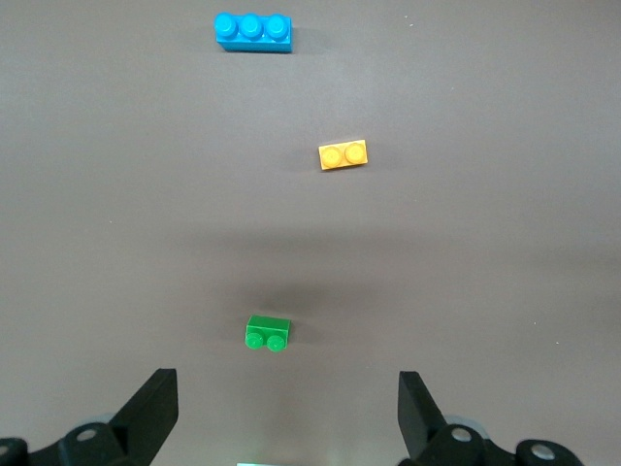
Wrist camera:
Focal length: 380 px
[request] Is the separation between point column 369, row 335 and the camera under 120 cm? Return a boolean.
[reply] true
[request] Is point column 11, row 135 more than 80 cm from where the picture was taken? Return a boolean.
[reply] false
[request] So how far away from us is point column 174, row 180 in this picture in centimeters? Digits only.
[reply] 53.0
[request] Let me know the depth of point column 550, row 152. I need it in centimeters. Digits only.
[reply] 52.2
